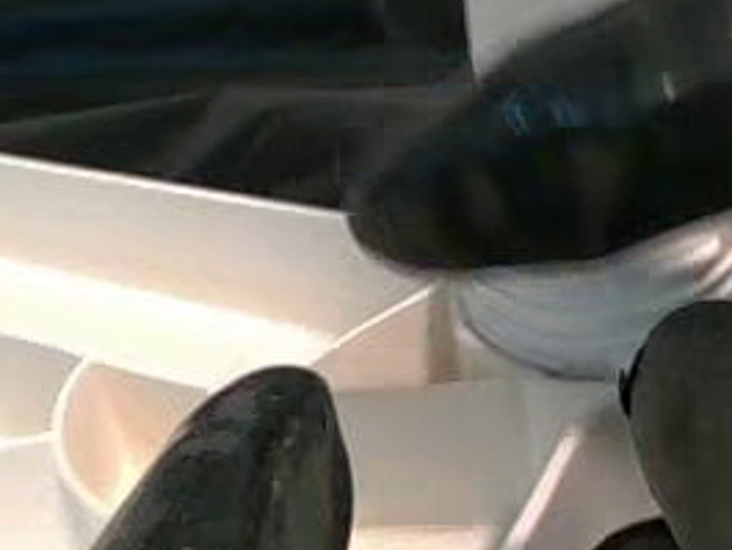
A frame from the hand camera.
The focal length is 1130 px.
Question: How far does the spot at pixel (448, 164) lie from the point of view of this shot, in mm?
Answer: That's 131 millimetres.

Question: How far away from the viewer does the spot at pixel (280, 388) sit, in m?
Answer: 0.091 metres.

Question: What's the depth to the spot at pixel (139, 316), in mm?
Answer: It's 237 millimetres away.

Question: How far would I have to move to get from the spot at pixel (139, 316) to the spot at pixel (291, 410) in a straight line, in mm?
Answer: Looks like 155 millimetres.

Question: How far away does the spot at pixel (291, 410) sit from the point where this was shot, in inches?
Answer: It's about 3.4 inches away.

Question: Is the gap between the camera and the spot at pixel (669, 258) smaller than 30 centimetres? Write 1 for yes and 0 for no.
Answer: 1

